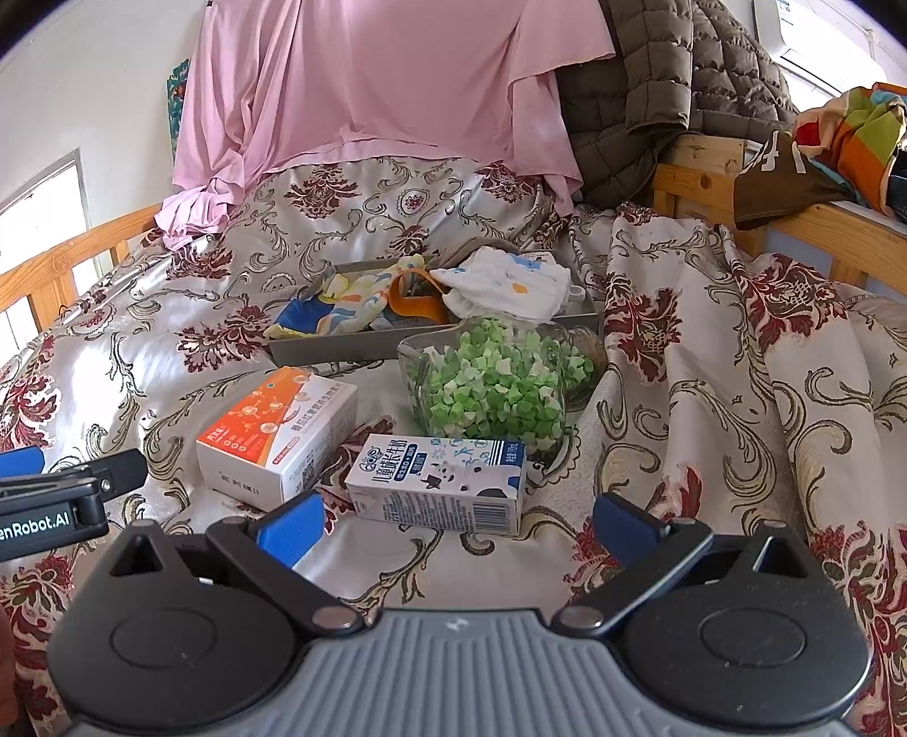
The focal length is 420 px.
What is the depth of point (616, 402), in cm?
31.0
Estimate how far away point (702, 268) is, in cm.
38.4
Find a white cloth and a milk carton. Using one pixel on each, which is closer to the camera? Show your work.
White cloth: at (511, 284), depth ≈ 39.7 cm
Milk carton: at (442, 479), depth ≈ 25.5 cm
Compare the depths: 25.5 < 39.7
Answer: milk carton
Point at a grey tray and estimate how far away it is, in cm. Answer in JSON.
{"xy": [340, 347], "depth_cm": 41.8}
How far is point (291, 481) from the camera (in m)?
0.255
